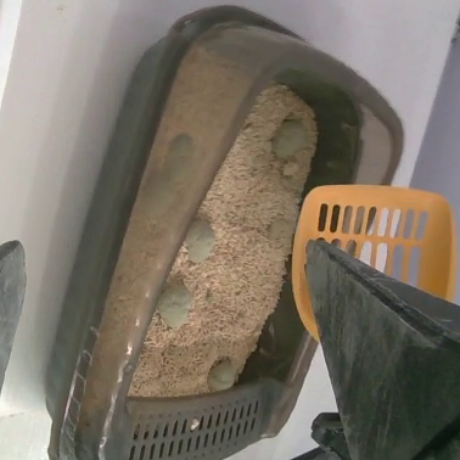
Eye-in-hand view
How distant is the litter box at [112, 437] from the gripper fingertips? Roughly is fine. Answer in a sentence.

Distance is 20 centimetres.

